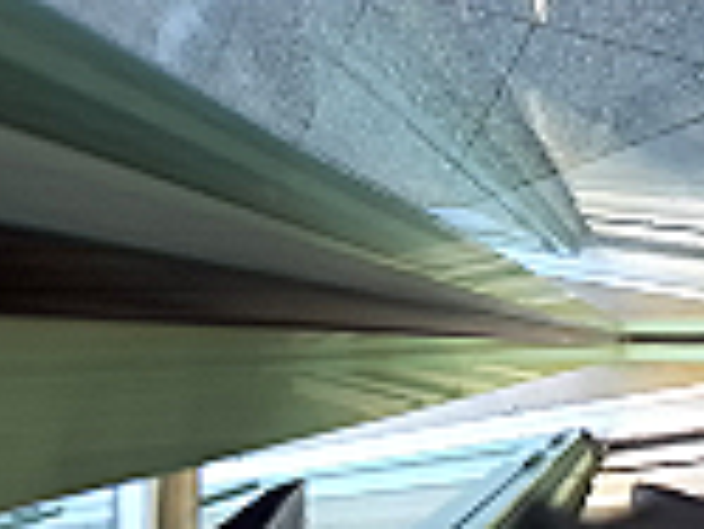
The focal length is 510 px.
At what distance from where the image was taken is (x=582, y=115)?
101.5 centimetres

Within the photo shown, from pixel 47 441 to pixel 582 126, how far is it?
1103 mm

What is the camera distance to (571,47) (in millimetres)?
992

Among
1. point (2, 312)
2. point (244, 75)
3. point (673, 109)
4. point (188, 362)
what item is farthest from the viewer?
point (244, 75)

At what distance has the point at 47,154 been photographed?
0.435 ft

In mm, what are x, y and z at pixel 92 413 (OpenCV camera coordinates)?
(-69, 40, 142)

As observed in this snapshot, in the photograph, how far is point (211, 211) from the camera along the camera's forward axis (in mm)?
169

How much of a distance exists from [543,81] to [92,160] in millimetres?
1066

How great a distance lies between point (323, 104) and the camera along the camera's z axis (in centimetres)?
139.9

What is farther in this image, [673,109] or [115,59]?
[673,109]

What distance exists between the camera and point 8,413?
0.124 metres

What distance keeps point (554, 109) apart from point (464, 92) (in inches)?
8.04

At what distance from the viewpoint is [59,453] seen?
0.135 m

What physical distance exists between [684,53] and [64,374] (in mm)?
1090

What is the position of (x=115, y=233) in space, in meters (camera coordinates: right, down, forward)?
(-0.064, -0.009, 0.145)

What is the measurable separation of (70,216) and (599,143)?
108.2cm

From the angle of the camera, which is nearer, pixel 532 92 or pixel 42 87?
pixel 42 87

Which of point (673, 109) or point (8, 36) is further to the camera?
point (673, 109)

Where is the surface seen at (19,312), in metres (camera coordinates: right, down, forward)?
(-0.079, 0.011, 0.127)

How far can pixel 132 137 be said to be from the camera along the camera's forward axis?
0.161 meters

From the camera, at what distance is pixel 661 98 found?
3.030 feet

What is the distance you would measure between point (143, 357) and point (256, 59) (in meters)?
1.458

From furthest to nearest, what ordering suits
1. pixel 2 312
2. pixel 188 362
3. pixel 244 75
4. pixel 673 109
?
pixel 244 75
pixel 673 109
pixel 188 362
pixel 2 312
